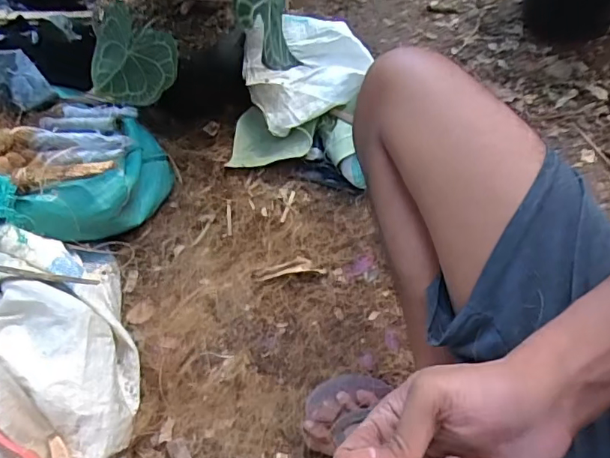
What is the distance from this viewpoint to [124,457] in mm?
670

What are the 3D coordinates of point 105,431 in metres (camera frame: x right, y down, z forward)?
(-0.244, 0.247, 0.648)

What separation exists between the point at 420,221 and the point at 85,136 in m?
0.49

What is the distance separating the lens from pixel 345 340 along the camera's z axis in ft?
2.54

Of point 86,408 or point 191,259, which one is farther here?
point 191,259

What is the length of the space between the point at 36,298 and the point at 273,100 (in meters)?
0.50

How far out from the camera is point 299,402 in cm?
71.3

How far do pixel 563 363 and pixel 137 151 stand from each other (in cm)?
68.3

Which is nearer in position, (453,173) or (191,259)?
(453,173)

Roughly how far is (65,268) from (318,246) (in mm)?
379

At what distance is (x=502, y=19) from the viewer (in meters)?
1.18

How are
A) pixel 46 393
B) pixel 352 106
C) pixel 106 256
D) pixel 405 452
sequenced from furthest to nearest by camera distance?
pixel 352 106 > pixel 106 256 > pixel 46 393 > pixel 405 452

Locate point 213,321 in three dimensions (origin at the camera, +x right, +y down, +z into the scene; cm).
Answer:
(-13.7, 14.0, 78.9)

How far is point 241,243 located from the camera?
0.87 m

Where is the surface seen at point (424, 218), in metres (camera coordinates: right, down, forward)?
(0.121, -0.011, 0.520)

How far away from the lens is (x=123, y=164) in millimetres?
750

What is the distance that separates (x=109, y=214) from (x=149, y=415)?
287mm

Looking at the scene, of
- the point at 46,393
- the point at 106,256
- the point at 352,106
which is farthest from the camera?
the point at 352,106

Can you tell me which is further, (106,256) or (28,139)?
(106,256)

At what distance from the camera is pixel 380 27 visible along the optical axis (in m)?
1.16

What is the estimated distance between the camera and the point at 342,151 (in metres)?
0.87

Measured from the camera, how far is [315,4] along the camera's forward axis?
1.20 metres

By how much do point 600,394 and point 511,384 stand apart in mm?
69
